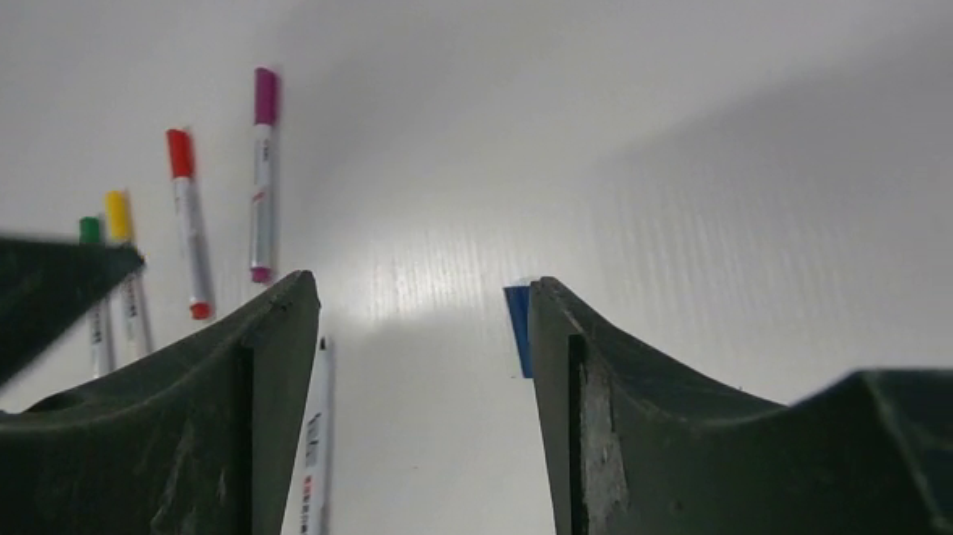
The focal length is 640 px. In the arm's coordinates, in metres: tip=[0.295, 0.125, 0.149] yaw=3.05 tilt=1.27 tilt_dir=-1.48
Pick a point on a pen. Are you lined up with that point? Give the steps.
Pen: pixel (261, 252)
Spot straight below the gripper: (609, 348)
Gap right in the image ≈ -0.195 m
Gap up in the image ≈ 0.064 m
Image right, in the arm's axes = (cos(yaw), sin(yaw)) = (cos(3.05), sin(3.05)) = (-0.996, 0.091)
Image up, in the arm's axes = (-sin(yaw), cos(yaw)) = (-0.091, -0.996)
Move = gap right × image right + gap up × image up = -0.195 × (-0.996, 0.091) + 0.064 × (-0.091, -0.996) = (0.188, -0.081) m
Target = tip + move = (0.295, 0.125) + (0.188, -0.081) = (0.483, 0.044) m
Length of the move = √(0.188² + (-0.081)²) = 0.205 m
Lined up (within 0.02 m)? 0.205 ≥ 0.02, so no
